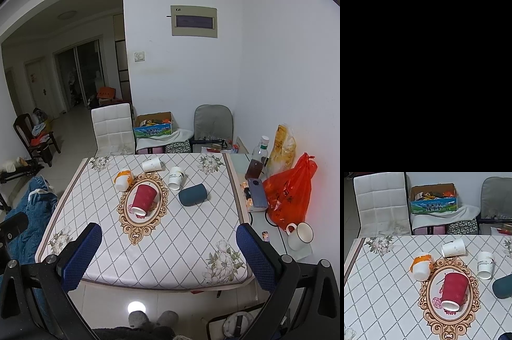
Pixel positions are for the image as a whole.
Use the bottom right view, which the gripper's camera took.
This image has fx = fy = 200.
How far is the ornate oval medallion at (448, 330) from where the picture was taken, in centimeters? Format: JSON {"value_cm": 57.0}
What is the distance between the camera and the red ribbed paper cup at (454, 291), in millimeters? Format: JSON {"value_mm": 605}
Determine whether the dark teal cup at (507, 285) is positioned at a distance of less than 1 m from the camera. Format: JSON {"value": true}
